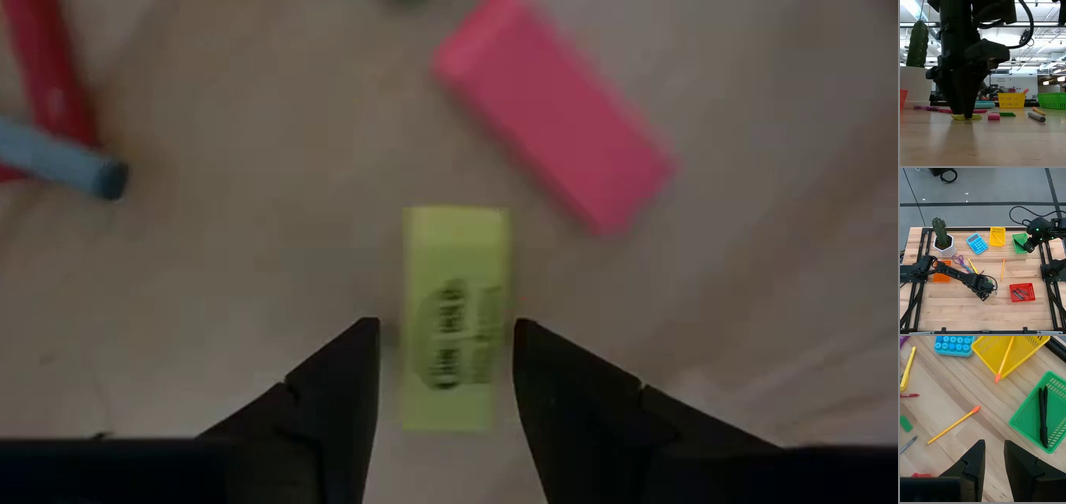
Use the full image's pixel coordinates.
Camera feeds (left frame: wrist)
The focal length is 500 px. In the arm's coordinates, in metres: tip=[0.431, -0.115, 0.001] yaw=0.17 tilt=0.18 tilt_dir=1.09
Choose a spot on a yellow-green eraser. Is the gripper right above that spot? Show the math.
Yellow-green eraser: at (452, 316)
Going straight down, the gripper lands at: (449, 341)
Error right in the picture ≈ 0.001 m
Error up in the picture ≈ 0.006 m
Picture right, in the arm's axes = (cos(yaw), sin(yaw)) = (cos(0.17), sin(0.17)) = (0.986, 0.169)
Picture up, in the arm's axes = (-sin(yaw), cos(yaw)) = (-0.169, 0.986)
Move = error right * picture right + error up * picture up = 0.001 * (0.986, 0.169) + 0.006 * (-0.169, 0.986) = (0.000, 0.006) m
New position = tip + move = (0.431, -0.115) + (0.000, 0.006) = (0.431, -0.109) m
Distance to move = sqrt(0.000^2 + 0.006^2) = 0.006 m
Lined up (within 0.02 m)? 0.006 < 0.02, so yes
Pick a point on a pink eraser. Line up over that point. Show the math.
Pink eraser: at (555, 110)
Going straight down, the gripper lands at: (449, 341)
Error right in the picture ≈ 0.020 m
Error up in the picture ≈ 0.049 m
Picture right, in the arm's axes = (cos(yaw), sin(yaw)) = (cos(0.17), sin(0.17)) = (0.986, 0.169)
Picture up, in the arm's axes = (-sin(yaw), cos(yaw)) = (-0.169, 0.986)
Move = error right * picture right + error up * picture up = 0.020 * (0.986, 0.169) + 0.049 * (-0.169, 0.986) = (0.011, 0.052) m
New position = tip + move = (0.431, -0.115) + (0.011, 0.052) = (0.442, -0.063) m
Distance to move = sqrt(0.011^2 + 0.052^2) = 0.053 m
Lined up already (within 0.02 m)? 0.053 >= 0.02, so no
